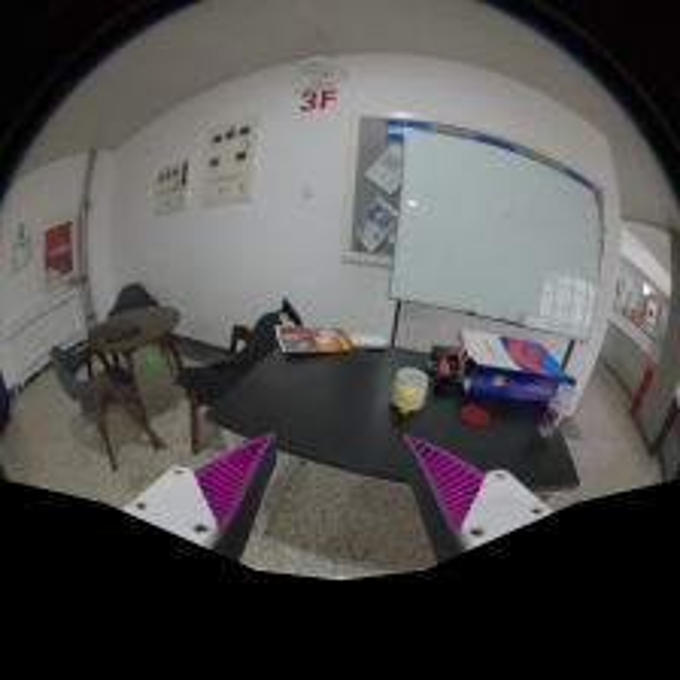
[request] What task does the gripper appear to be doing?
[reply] Approaching objects on a table
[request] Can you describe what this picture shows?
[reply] A gripper with two purple-ribbed fingers faces a black table holding several items, in a room with a whiteboard, chairs and a smaller round table.
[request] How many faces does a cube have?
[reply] Six
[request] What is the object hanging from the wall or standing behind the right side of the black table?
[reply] A whiteboard
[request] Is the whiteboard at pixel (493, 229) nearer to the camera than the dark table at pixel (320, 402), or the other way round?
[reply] The dark table
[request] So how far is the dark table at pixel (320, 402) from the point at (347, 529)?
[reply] Approximately 82.9 cm
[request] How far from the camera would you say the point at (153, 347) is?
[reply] Approximately 243.8 cm
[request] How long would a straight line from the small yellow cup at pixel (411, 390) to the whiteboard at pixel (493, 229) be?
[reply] Approximately 92.4 cm
